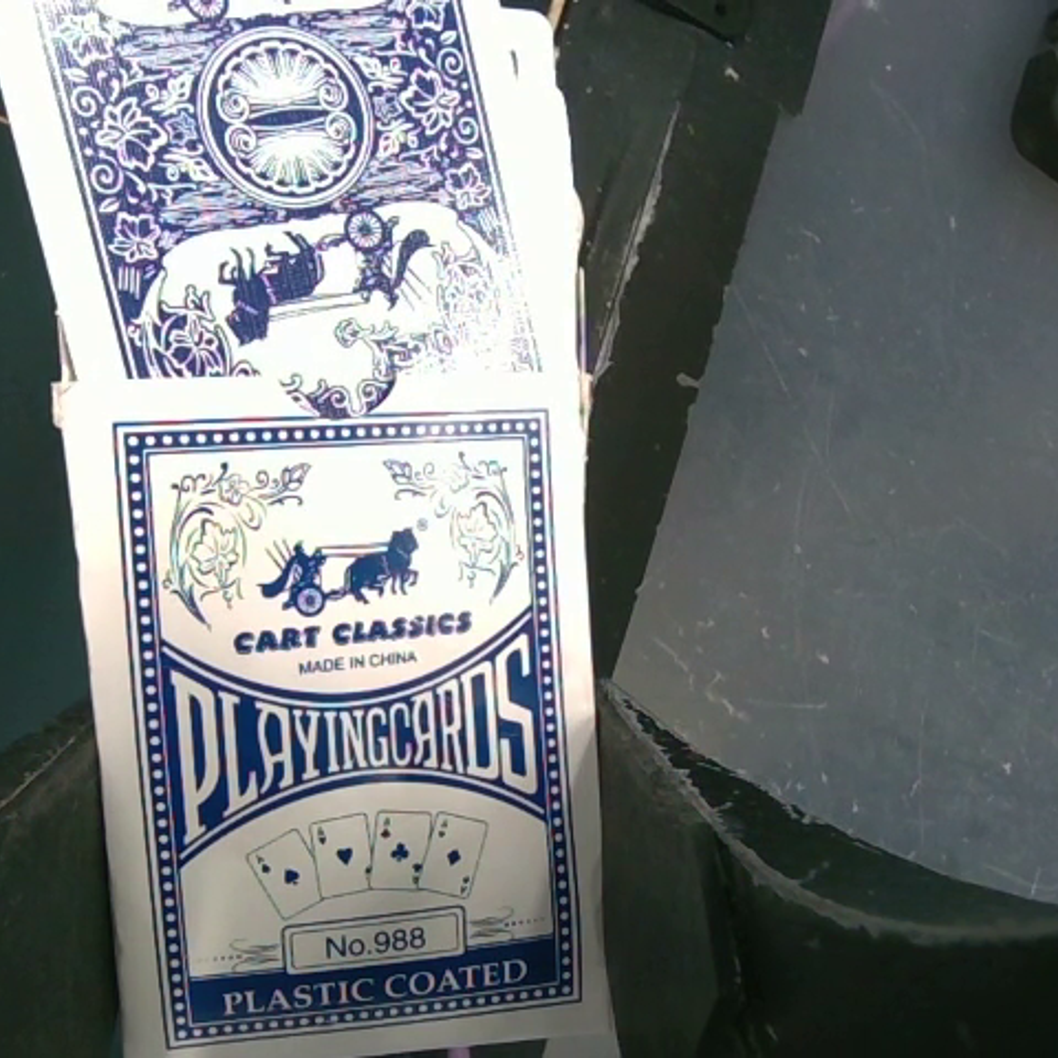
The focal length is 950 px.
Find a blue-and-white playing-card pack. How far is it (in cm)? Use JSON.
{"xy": [298, 177], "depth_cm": 11.4}
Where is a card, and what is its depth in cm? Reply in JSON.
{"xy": [344, 838], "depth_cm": 11.7}
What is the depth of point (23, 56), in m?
0.106
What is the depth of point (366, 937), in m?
0.118
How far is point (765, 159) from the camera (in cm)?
44.0
